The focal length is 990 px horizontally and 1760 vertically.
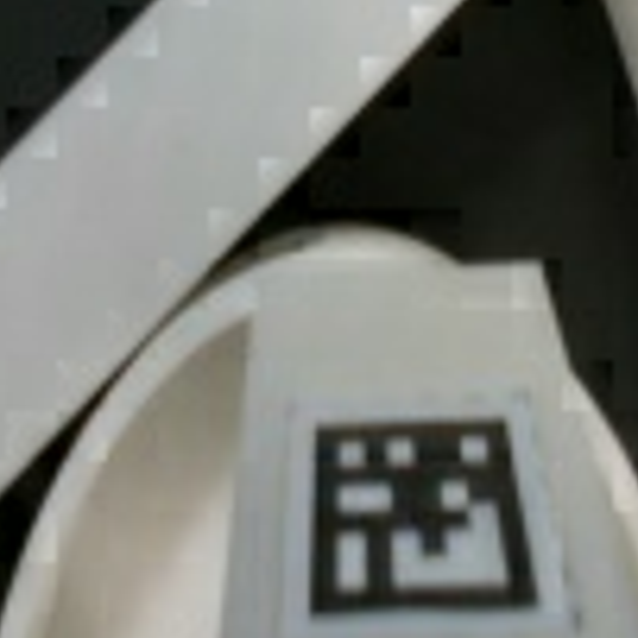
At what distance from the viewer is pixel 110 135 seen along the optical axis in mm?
130

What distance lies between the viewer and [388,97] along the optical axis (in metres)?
0.16

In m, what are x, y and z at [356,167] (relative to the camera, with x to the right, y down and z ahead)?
(0.006, -0.014, 0.161)

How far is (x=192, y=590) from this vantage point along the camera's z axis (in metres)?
0.16

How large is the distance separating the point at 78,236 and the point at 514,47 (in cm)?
7.2

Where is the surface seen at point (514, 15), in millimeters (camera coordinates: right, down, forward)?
(32, -28, 160)

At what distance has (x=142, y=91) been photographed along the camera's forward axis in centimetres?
13.0

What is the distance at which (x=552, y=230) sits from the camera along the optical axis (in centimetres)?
16.1

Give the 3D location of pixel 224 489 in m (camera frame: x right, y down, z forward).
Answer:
(-0.014, 0.015, 0.155)

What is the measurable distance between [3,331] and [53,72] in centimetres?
3.7

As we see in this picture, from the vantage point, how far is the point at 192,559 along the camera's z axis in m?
0.15

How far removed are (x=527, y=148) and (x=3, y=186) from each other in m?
0.08

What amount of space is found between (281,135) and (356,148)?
0.03 metres

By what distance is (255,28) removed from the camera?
0.13 meters

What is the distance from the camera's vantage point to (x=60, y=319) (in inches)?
5.19

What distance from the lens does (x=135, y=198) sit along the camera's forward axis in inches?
5.16
